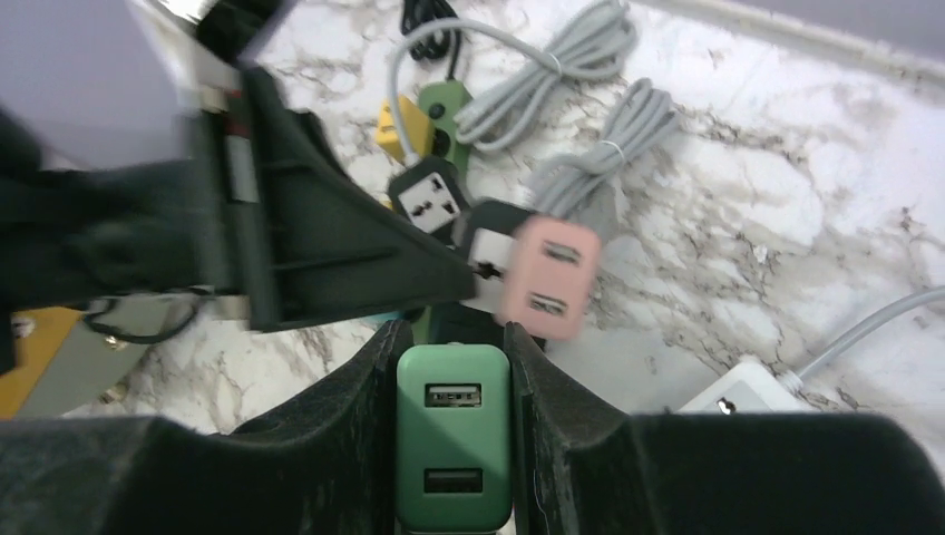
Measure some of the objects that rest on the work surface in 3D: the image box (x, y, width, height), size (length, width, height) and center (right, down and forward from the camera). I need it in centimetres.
1. gray coiled cable: [519, 79, 160, 138]; [13.2, 4.1, 3.2]; [9.8, -8.7, 36.8] cm

